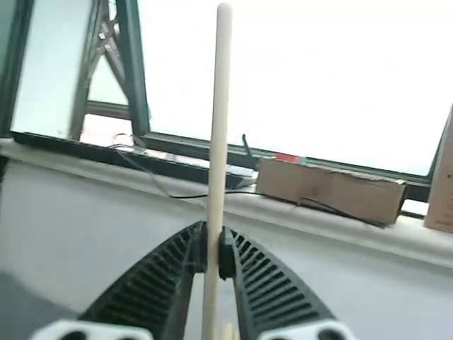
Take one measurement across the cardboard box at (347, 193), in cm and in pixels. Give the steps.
Actual size ≈ 17.1 cm
Edges: (257, 178), (402, 203)
Size in the image = √((402 - 257)² + (203 - 178)²) = 147 px
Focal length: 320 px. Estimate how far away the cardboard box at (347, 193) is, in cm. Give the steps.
Depth = focal length × actual size / size in the image = 320 × 17.1 / 147 = 37.2 cm
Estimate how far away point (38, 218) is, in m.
0.591
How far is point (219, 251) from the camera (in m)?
0.125
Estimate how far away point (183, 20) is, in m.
0.804
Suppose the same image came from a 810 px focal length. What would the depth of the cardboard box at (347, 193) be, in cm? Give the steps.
Depth = focal length × actual size / size in the image = 810 × 17.1 / 147 = 94.2 cm
